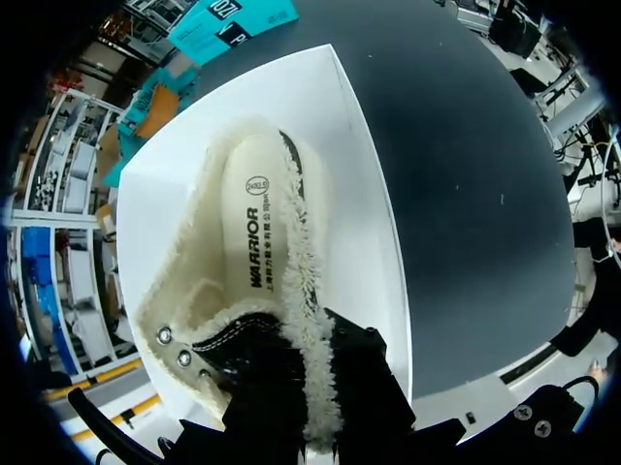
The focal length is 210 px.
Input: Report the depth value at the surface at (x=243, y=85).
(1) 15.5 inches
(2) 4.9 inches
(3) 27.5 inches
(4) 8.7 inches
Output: 2
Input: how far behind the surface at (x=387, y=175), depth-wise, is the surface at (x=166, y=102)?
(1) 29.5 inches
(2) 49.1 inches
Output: 1
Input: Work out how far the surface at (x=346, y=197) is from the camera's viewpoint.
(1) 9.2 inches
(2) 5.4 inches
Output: 1
